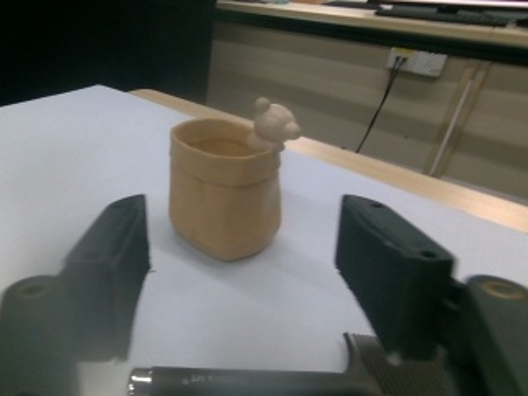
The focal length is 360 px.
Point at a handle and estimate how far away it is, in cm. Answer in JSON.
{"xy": [249, 380], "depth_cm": 16.0}
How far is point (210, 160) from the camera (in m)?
0.219
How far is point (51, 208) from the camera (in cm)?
29.6
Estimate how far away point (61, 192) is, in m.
0.319
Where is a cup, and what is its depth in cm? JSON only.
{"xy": [223, 193], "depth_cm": 22.6}
